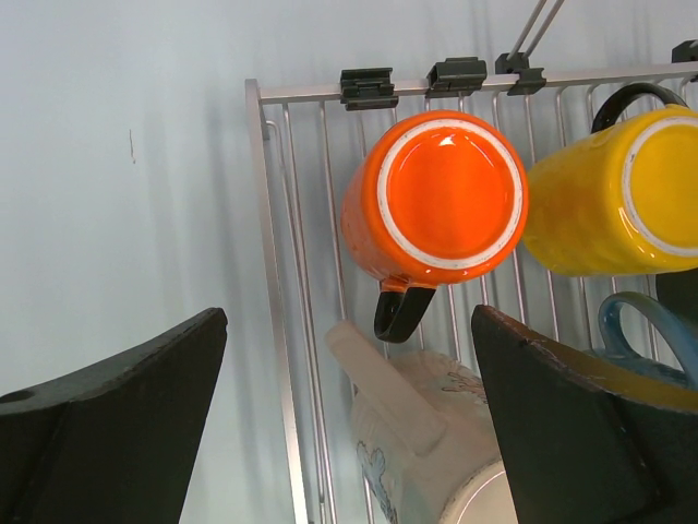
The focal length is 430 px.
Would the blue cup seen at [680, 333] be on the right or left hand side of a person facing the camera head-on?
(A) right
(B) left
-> (B)
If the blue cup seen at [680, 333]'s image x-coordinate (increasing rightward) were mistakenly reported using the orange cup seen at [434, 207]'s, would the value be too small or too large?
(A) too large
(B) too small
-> (B)
